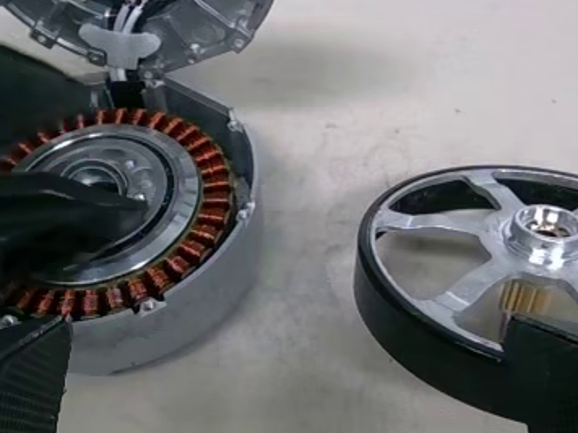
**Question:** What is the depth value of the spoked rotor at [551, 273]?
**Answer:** Around 151 mm.

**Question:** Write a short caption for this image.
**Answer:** Opened motor with its parts on a worktop

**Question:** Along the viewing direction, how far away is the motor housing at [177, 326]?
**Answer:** Around 159 mm.

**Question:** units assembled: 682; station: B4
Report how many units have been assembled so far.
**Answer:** 682 units

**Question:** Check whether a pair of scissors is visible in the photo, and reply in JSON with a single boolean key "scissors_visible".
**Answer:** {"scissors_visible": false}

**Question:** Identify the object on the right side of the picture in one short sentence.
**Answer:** It is a round, black-rimmed rotor with metal spokes and a shiny central hub.

